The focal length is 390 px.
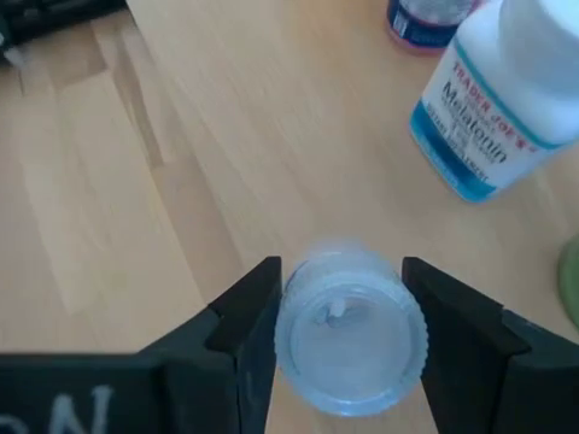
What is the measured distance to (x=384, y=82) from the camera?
17.3 cm

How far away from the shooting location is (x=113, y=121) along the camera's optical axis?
1.095ft

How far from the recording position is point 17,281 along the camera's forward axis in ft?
0.968

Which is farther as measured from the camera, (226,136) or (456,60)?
(226,136)

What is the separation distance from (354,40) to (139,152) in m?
0.214

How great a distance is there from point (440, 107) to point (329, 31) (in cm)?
7.5

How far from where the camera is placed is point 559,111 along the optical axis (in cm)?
9.9

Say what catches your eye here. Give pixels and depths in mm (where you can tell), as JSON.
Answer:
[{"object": "clear bottle", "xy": [348, 335]}, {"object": "blue label", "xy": [474, 125], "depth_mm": 124}]

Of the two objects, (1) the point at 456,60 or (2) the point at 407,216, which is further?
(2) the point at 407,216

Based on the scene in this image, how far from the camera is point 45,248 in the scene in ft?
0.991

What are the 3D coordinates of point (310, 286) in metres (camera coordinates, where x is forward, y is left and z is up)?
(0.084, -0.005, -0.015)

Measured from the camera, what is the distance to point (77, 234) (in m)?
0.305

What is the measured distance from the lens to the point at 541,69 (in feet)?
0.311

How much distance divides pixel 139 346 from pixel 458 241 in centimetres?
23.3

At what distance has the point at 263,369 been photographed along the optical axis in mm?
83

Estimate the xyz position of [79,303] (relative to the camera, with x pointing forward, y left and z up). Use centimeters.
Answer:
(29.0, 15.5, -6.4)

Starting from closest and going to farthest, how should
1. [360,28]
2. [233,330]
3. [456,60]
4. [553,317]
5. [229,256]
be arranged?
[233,330], [456,60], [553,317], [360,28], [229,256]

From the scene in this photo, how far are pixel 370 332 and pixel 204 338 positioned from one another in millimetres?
38
